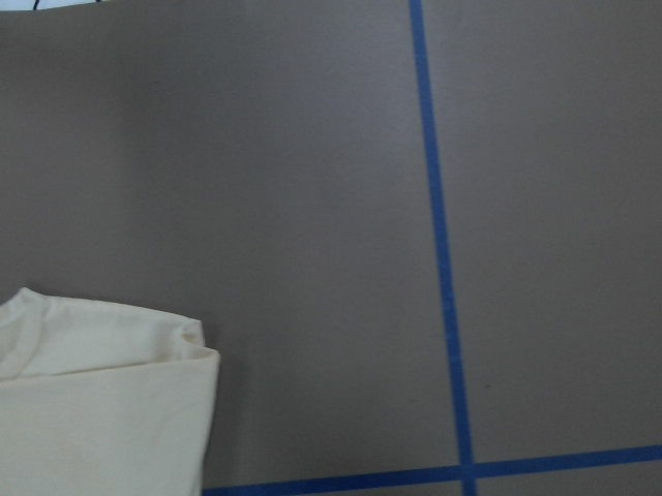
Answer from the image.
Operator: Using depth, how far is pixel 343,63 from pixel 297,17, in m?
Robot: 0.057
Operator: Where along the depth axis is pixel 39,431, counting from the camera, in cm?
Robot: 34.6
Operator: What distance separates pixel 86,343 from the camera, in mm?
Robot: 356
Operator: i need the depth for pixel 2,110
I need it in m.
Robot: 0.398
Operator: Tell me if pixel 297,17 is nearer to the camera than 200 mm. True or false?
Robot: false
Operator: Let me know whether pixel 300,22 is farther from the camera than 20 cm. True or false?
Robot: true
